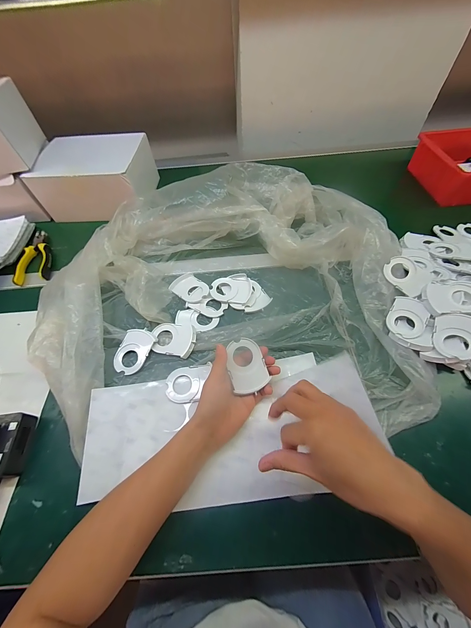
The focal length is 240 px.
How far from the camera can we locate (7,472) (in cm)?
31.7

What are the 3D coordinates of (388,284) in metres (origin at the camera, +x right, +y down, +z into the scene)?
(0.269, -0.052, 0.426)

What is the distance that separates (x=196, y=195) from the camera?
47.3 cm

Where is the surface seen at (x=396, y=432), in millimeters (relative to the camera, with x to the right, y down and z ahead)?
(217, 160, 327)

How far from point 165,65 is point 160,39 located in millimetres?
93

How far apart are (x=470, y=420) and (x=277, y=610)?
1.244ft

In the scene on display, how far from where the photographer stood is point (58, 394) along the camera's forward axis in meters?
0.347

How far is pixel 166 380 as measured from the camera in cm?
38.3

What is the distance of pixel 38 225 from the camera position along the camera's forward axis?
23.77 inches

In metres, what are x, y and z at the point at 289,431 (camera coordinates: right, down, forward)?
(0.056, 0.122, 0.250)

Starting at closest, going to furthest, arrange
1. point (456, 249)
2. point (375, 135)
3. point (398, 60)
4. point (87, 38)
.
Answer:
point (456, 249) < point (398, 60) < point (375, 135) < point (87, 38)

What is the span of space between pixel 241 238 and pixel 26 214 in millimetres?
543

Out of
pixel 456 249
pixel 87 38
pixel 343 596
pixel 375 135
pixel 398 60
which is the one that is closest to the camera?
pixel 343 596

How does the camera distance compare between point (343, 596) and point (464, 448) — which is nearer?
point (464, 448)

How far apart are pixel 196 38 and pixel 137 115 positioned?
47.7 cm

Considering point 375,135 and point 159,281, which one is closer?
point 159,281

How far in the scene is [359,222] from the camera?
1.514 feet

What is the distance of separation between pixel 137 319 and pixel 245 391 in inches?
9.58

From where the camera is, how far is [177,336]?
41.9 centimetres

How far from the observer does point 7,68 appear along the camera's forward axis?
1191mm

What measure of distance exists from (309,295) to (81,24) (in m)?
1.666

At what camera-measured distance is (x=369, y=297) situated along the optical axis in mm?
427
